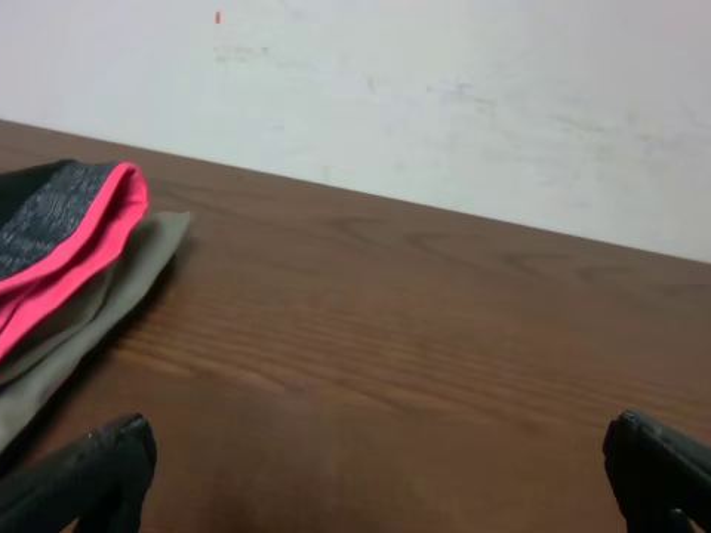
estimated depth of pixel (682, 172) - 57.4 cm
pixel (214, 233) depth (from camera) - 47.4 cm
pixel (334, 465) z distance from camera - 27.9 cm
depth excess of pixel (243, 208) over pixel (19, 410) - 27.2 cm
